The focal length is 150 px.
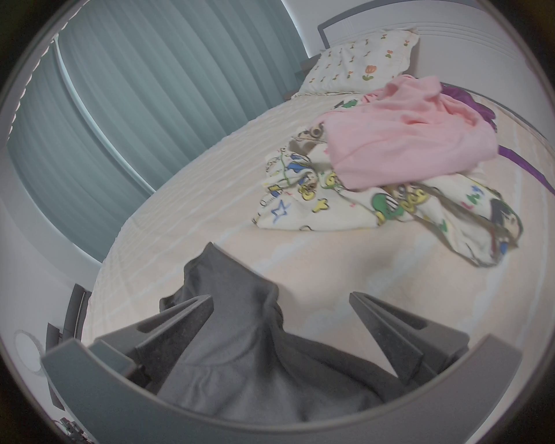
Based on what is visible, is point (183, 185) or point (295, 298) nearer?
point (295, 298)

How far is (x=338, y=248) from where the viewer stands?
133 mm

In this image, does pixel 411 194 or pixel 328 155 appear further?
pixel 328 155

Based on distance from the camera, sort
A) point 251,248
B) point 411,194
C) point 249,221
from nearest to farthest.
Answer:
point 411,194
point 251,248
point 249,221

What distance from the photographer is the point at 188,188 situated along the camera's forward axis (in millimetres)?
472

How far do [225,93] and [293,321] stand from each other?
1.397 meters

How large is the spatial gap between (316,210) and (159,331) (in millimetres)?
151

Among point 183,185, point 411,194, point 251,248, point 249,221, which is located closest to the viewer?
point 411,194

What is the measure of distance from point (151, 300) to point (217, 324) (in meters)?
0.185

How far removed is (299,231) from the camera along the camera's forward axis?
0.162 meters

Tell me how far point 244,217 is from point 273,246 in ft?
0.250

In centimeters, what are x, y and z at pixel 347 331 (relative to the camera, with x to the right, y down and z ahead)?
(5.1, 8.0, 8.9)

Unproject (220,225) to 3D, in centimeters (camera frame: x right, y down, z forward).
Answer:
(-9.1, 0.5, 23.5)

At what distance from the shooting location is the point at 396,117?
0.323 ft

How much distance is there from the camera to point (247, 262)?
167 mm

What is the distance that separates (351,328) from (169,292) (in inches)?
9.70

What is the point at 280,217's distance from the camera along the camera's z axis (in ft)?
0.544

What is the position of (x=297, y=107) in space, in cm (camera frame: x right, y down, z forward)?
(9.4, -52.4, 58.2)

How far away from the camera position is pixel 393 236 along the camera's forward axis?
0.115 meters

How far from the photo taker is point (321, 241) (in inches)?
5.69

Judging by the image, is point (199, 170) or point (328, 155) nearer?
point (328, 155)

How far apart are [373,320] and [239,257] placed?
150 mm

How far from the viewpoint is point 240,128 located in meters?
0.798
